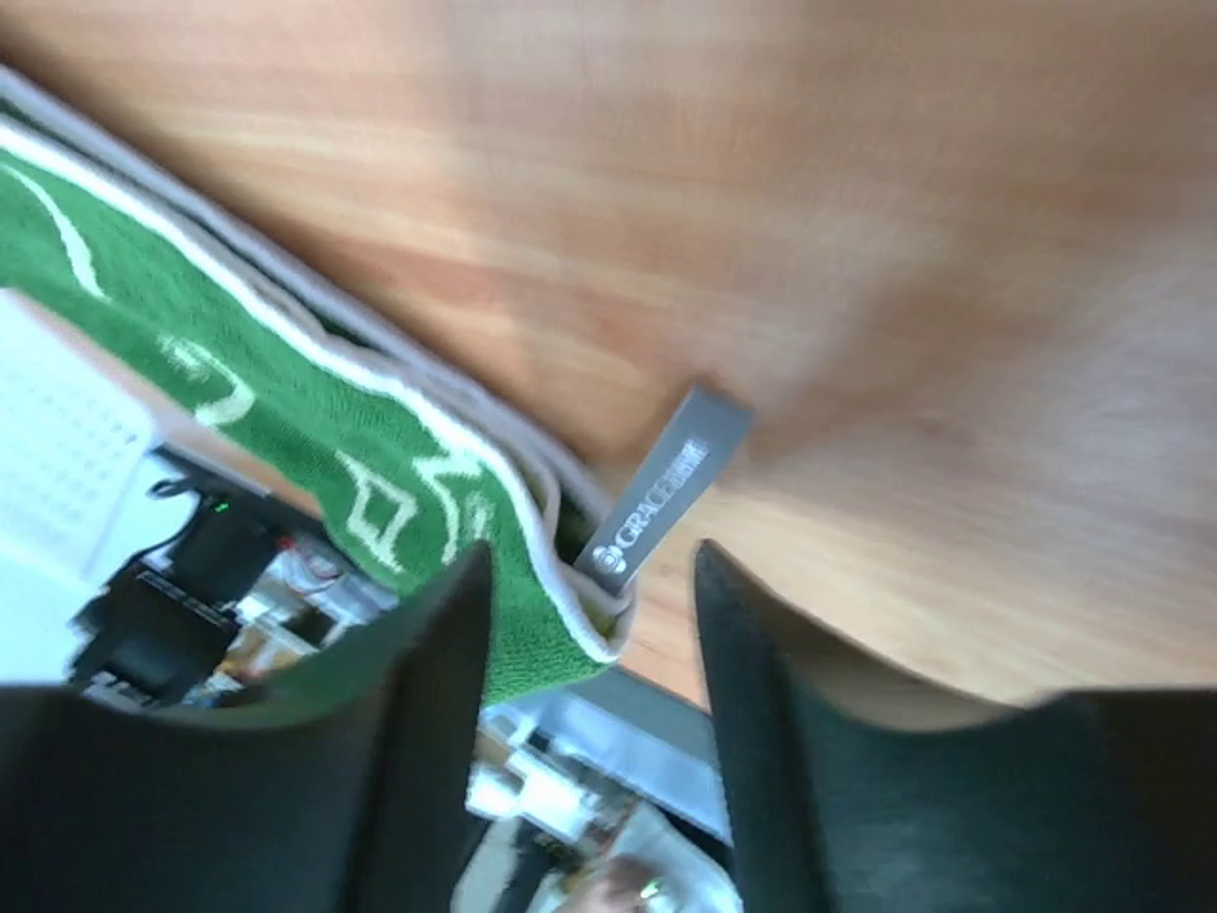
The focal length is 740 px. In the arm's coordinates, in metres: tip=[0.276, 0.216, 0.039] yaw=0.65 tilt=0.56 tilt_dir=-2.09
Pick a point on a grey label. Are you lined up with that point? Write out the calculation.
Grey label: pixel (698, 442)
Going straight down, the gripper lands at: (617, 517)
Offset right in the image ≈ 0.011 m
Offset up in the image ≈ 0.024 m
Image right, in the arm's axes = (cos(yaw), sin(yaw)) = (cos(0.65), sin(0.65)) = (0.796, 0.605)
Image up, in the arm's axes = (-sin(yaw), cos(yaw)) = (-0.605, 0.796)
Move = offset right × image right + offset up × image up = 0.011 × (0.796, 0.605) + 0.024 × (-0.605, 0.796) = (-0.006, 0.026) m
New position = tip + move = (0.276, 0.216) + (-0.006, 0.026) = (0.270, 0.242) m
Length of the move = √((-0.006)² + 0.026²) = 0.027 m
Lined up (within 0.02 m)? 0.027 ≥ 0.02, so no
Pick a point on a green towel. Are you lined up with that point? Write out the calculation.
Green towel: pixel (407, 480)
Going straight down, the gripper lands at: (617, 517)
Offset right in the image ≈ -0.069 m
Offset up in the image ≈ -0.052 m (as if seen from straight overhead; perspective puts the point's pixel above the landing spot)
Image right, in the arm's axes = (cos(yaw), sin(yaw)) = (cos(0.65), sin(0.65)) = (0.796, 0.605)
Image up, in the arm's axes = (-sin(yaw), cos(yaw)) = (-0.605, 0.796)
Move = offset right × image right + offset up × image up = -0.069 × (0.796, 0.605) + (-0.052) × (-0.605, 0.796) = (-0.023, -0.083) m
New position = tip + move = (0.276, 0.216) + (-0.023, -0.083) = (0.253, 0.133) m
Length of the move = √((-0.023)² + (-0.083)²) = 0.086 m
Lined up (within 0.02 m)? 0.086 ≥ 0.02, so no
